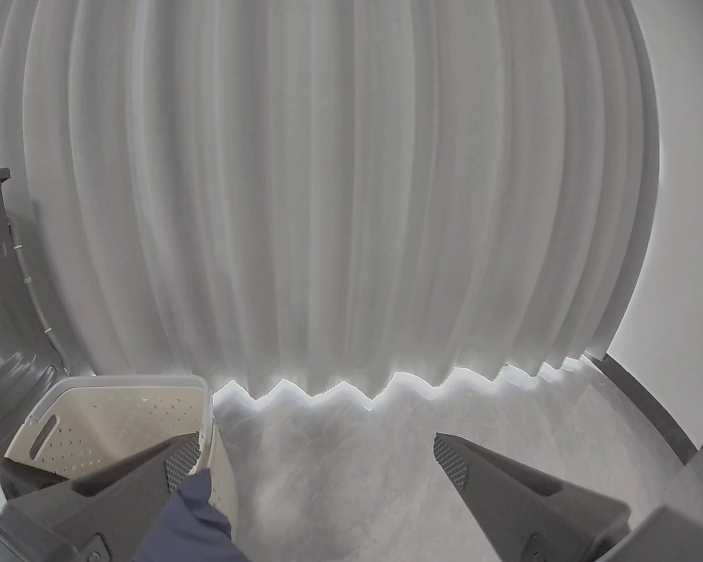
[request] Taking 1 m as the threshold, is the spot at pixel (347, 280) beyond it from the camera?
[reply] nope
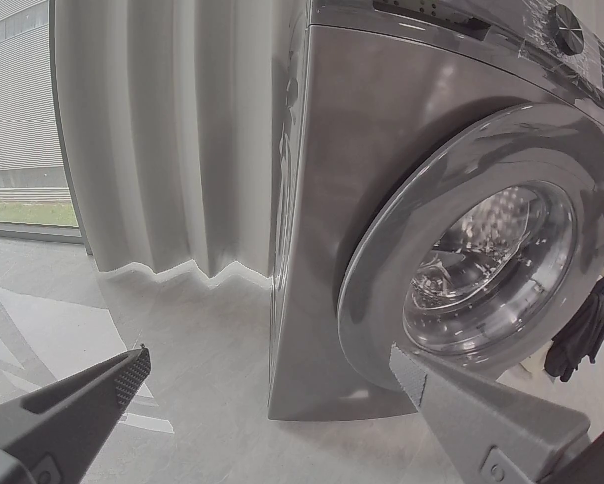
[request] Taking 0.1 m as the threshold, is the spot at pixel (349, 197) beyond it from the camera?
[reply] yep
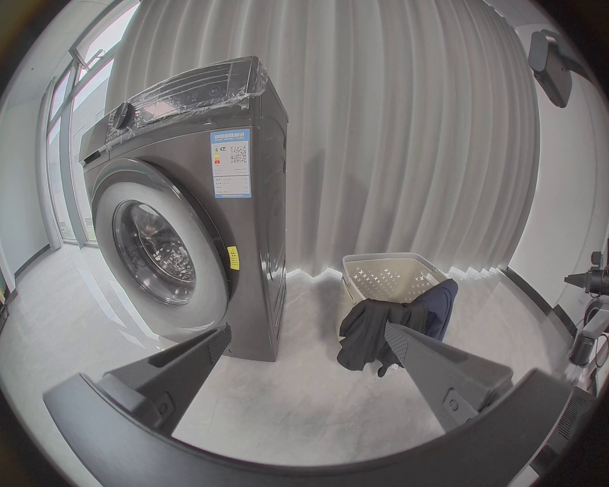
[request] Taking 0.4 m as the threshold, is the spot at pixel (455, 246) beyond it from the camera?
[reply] yep
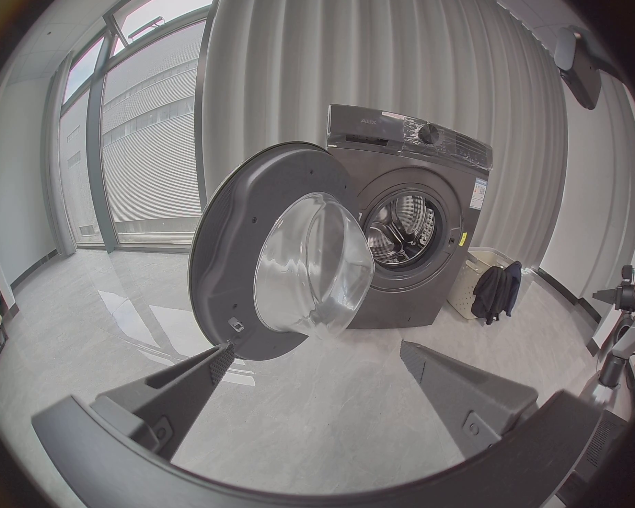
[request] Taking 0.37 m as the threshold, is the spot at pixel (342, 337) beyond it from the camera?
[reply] yep
